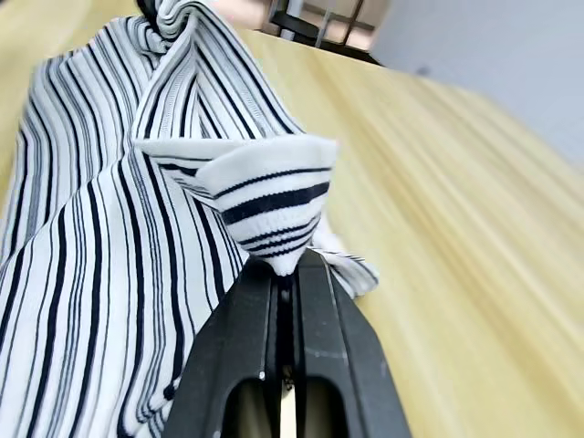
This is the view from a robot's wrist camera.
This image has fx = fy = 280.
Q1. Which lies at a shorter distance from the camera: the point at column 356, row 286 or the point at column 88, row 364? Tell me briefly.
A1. Should be the point at column 88, row 364.

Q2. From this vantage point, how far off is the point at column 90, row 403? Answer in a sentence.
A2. The camera is 13.2 cm from the point at column 90, row 403.

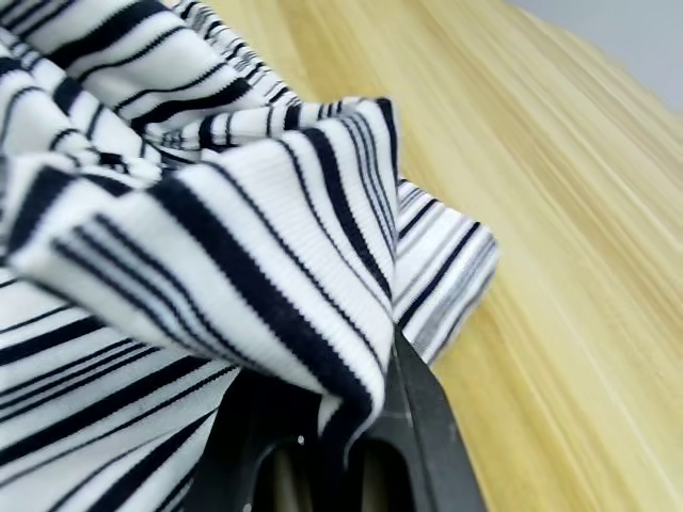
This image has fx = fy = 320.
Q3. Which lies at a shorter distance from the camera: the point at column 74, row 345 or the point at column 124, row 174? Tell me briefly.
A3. Should be the point at column 74, row 345.

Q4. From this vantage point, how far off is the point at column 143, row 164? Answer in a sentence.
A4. The camera is 11.8 cm from the point at column 143, row 164.

